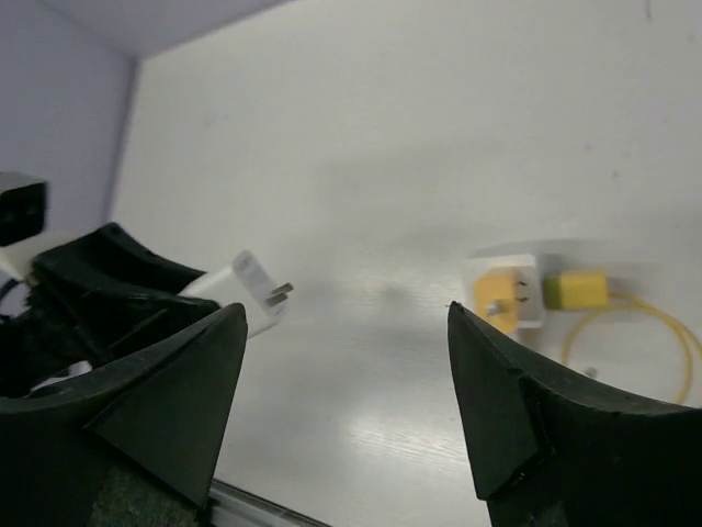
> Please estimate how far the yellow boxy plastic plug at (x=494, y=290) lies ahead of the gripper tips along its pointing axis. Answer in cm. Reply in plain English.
Something like 9.6 centimeters.
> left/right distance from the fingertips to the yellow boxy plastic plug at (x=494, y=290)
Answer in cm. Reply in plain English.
Just about 9.8 centimeters to the right.
